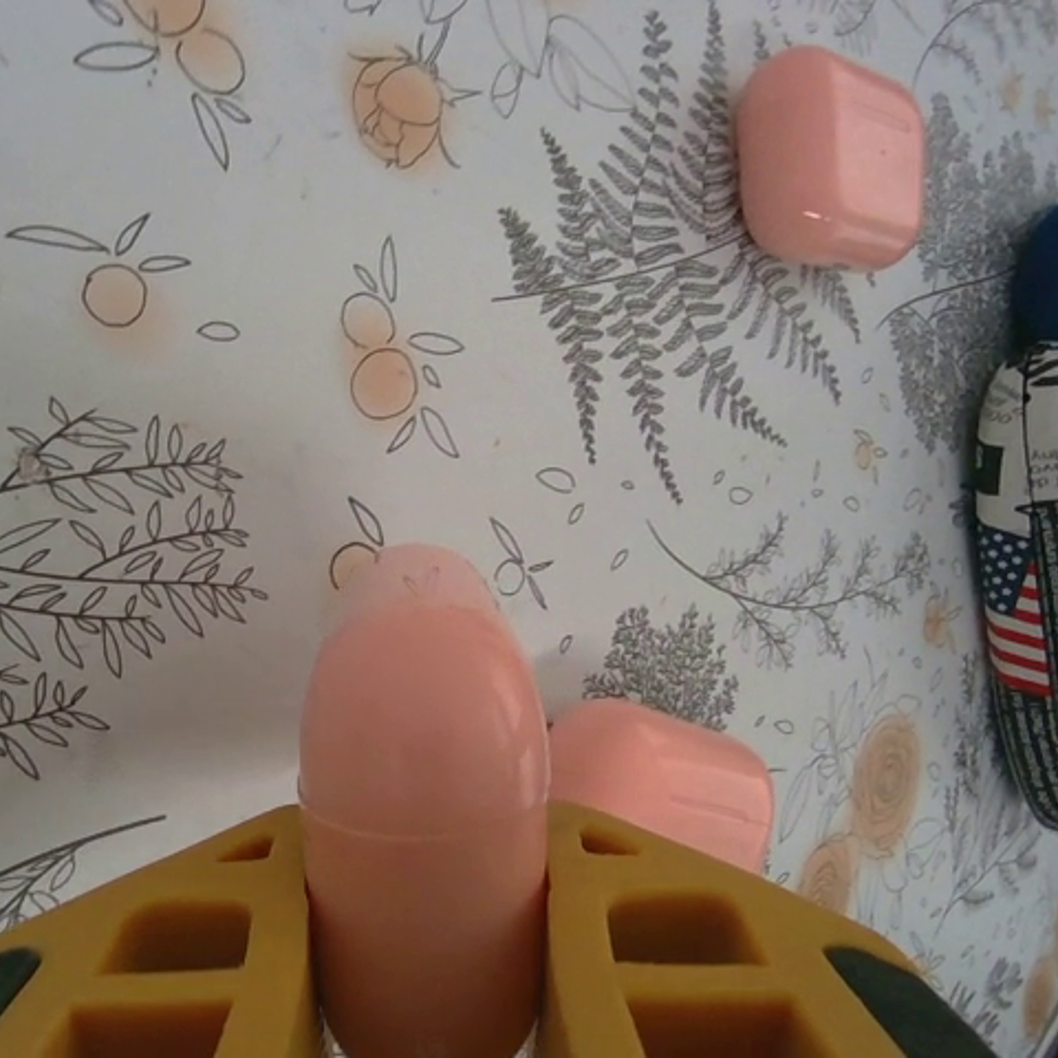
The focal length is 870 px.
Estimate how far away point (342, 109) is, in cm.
13.2
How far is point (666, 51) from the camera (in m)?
0.18
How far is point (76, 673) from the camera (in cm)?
11.0
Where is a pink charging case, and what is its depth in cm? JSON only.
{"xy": [829, 133], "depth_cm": 18.0}
